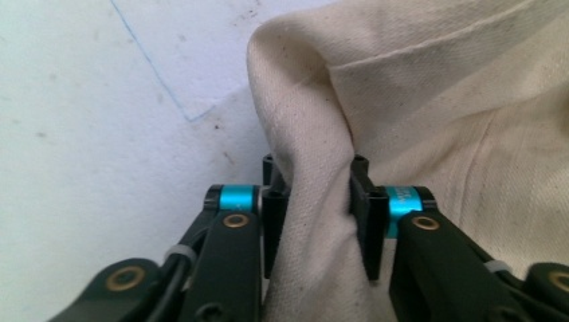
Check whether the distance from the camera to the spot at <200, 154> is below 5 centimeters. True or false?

false

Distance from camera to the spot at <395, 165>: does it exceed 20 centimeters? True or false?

false

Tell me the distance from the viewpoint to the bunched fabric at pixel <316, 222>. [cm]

about 7.9 centimeters

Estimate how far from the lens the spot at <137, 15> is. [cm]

about 15.2 centimeters

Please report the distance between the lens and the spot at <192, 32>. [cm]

about 14.6 centimeters

